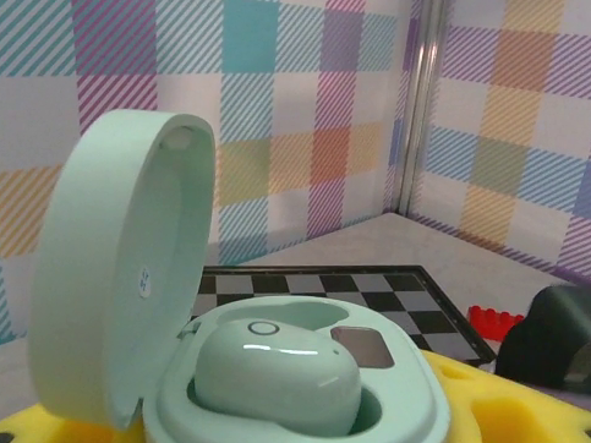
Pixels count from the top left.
[request] Which way, left or right in the camera's view, would the lid move if kicked on the side turned toward the matching seated earbud at pixel (284, 375)?
[reply] left
[request] In an unaltered print of this photo, which half, left or right, should you tell a friend to check for the lid?
[reply] left
